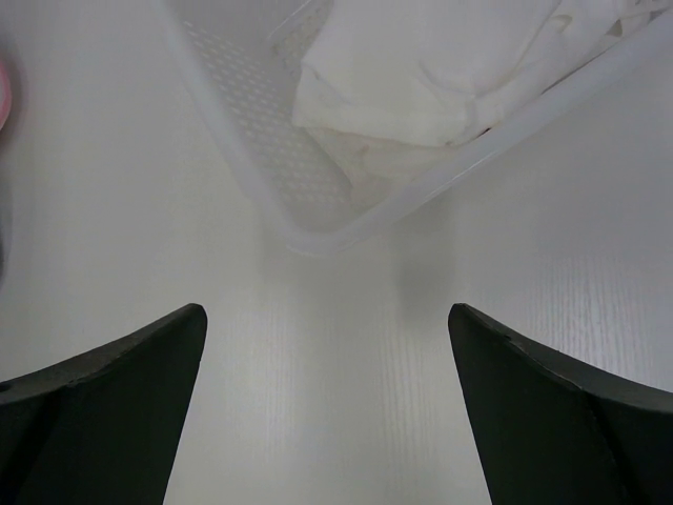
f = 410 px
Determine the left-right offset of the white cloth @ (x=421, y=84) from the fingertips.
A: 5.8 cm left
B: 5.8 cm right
B: 5.8 cm right
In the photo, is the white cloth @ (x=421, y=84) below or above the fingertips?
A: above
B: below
A: above
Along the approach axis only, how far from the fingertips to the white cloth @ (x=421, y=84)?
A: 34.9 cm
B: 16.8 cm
B: 16.8 cm
